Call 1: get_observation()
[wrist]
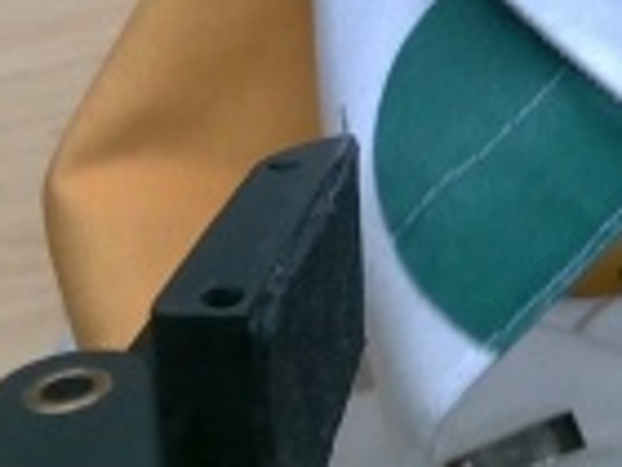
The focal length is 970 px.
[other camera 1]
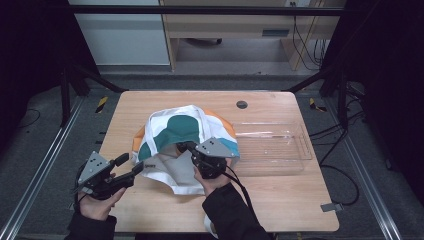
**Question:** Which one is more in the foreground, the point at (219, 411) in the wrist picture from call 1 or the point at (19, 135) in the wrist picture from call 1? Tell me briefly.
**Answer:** That's the point at (219, 411) in the wrist picture from call 1.

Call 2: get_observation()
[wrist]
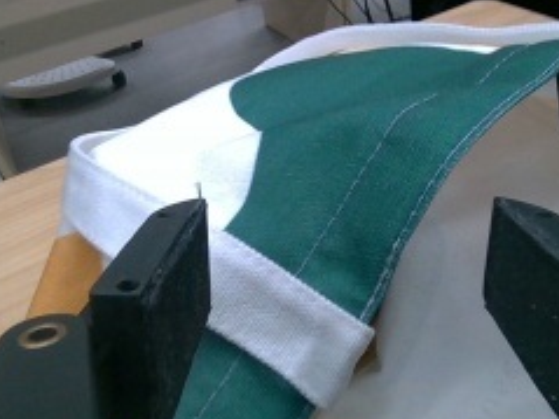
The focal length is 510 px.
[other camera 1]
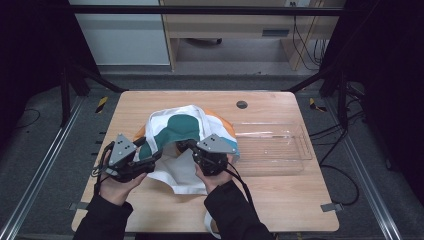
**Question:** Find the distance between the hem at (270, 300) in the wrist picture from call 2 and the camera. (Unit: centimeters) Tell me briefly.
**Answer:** The depth is 14.0 cm.

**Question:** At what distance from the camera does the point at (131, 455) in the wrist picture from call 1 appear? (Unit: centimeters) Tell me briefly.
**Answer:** Roughly 6.4 cm.

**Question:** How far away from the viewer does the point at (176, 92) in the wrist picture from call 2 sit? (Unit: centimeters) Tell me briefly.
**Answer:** Approximately 184.9 cm.

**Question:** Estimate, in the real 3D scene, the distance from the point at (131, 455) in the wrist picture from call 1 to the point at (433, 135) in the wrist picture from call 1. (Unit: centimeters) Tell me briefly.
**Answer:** Around 10.7 cm.

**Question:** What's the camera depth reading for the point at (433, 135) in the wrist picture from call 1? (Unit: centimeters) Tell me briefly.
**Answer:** Somewhere near 16.2 cm.

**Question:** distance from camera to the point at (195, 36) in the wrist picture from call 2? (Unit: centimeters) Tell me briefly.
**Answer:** 220.5 cm, roughly.

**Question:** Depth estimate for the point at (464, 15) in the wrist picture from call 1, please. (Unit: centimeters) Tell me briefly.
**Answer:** Its depth is about 16.4 cm.

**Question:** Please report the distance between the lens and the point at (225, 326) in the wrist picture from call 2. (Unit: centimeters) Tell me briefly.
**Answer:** Roughly 14.3 cm.

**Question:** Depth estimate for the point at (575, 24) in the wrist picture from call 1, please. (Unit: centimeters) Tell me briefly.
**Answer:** 15.2 cm, roughly.

